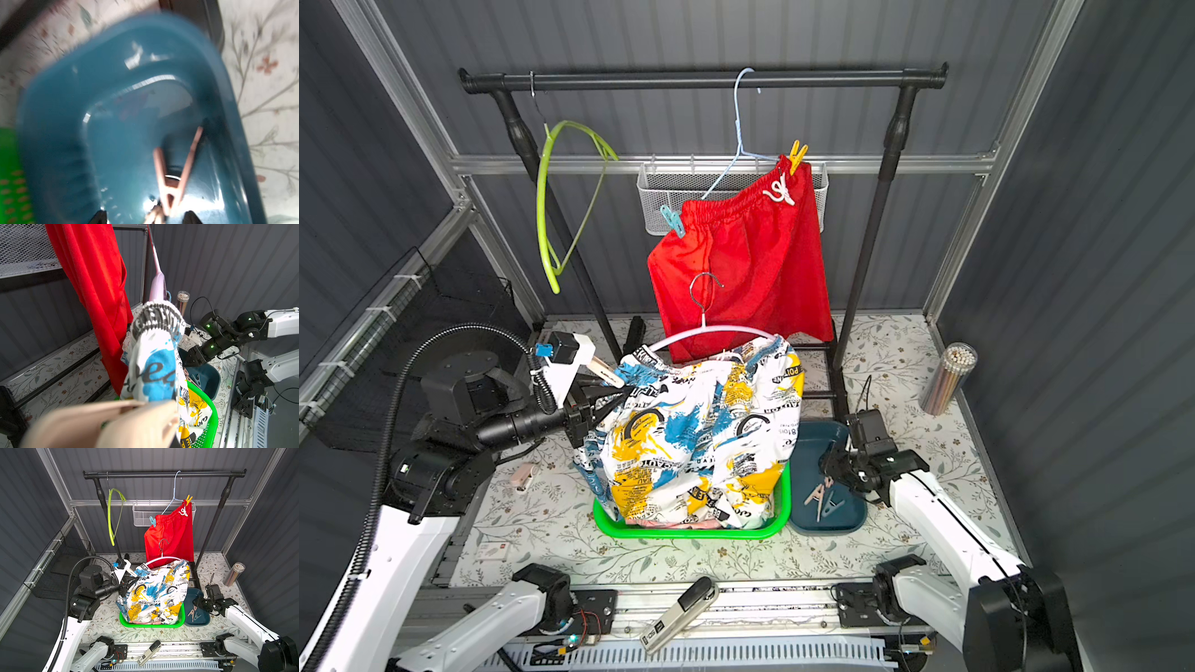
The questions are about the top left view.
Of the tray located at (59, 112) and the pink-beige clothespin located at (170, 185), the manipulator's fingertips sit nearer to the pink-beige clothespin.
